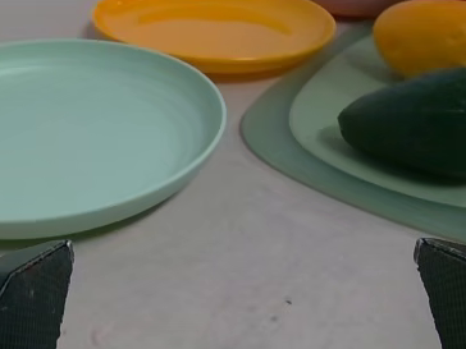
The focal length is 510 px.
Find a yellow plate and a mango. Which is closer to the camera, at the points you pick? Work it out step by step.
Yellow plate: at (223, 26), depth ≈ 41.5 cm
Mango: at (425, 35), depth ≈ 30.8 cm
Comparison: 30.8 < 41.5
Closer: mango
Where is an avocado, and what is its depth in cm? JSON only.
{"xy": [453, 122], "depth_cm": 22.2}
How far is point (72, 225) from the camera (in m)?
0.201
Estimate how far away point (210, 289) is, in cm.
19.5
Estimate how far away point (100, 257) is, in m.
0.204
